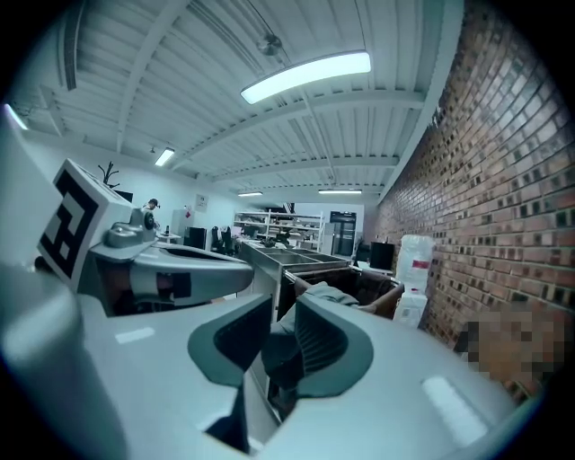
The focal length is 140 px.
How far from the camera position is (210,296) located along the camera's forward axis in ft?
0.323

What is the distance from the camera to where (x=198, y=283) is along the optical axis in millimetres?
91

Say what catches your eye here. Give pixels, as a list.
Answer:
- grey cloth (329,296)

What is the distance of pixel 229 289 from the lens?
0.364 feet

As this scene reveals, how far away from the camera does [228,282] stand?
110mm

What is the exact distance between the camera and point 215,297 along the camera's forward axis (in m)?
0.101

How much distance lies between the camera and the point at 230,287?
0.366 ft
